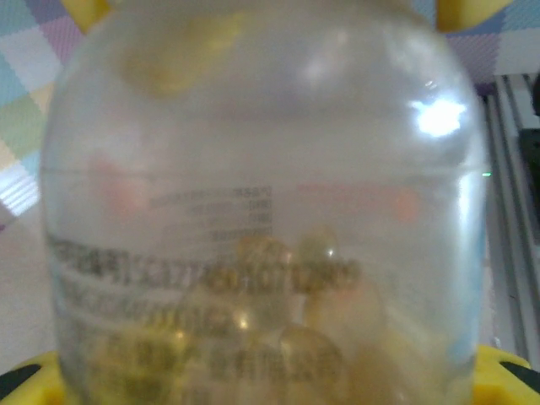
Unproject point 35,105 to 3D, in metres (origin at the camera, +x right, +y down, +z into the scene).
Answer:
(-0.420, -0.180, 0.599)

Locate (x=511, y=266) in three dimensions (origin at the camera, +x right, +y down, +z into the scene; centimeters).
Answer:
(23.6, 6.0, 31.4)

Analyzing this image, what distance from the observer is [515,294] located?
29.0 cm

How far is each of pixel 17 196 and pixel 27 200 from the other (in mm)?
18

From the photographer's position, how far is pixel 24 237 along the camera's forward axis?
1.726ft

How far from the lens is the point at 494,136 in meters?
0.483

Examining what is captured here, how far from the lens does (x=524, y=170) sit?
401 millimetres

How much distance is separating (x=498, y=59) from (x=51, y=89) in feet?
2.708

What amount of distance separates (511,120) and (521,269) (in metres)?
0.295

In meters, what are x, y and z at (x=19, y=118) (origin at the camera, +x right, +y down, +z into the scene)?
(-0.432, -0.150, 0.577)

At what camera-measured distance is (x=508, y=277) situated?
1.007 feet

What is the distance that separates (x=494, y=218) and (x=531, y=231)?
1.47 inches

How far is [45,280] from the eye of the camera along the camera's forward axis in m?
0.432

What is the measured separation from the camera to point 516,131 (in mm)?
468

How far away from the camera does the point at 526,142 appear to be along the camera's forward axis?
1.407ft

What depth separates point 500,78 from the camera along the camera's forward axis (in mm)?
598
